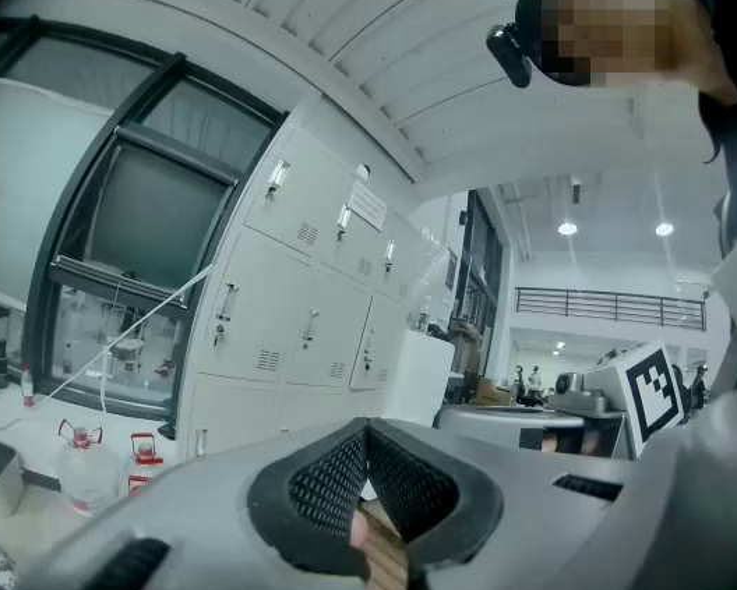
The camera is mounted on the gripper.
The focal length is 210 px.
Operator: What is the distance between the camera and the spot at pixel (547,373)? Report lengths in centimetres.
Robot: ~407.1 cm
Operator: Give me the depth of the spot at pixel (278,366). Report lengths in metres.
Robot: ~0.643 m
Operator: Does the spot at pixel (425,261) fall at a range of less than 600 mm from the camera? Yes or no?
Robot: no
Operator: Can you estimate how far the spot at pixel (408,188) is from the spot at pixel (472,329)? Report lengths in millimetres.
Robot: ~1967 mm
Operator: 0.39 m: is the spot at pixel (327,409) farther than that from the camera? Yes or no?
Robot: yes
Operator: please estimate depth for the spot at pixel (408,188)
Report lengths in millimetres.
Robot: ~1908 mm
